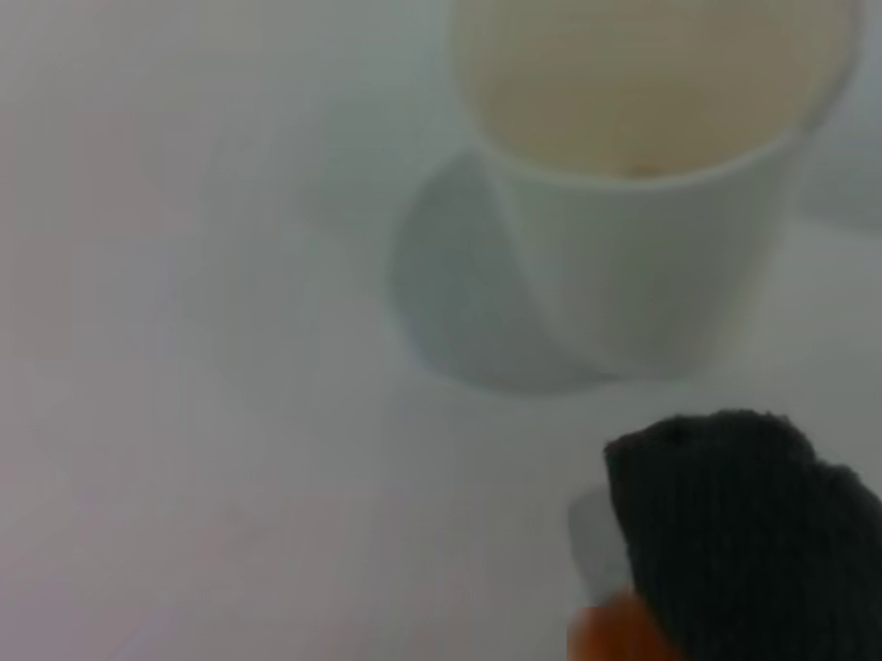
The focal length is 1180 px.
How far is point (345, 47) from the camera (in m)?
0.313
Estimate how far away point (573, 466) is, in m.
0.240
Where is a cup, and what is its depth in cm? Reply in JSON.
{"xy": [654, 39], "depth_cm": 23.6}
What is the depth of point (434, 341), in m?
0.259
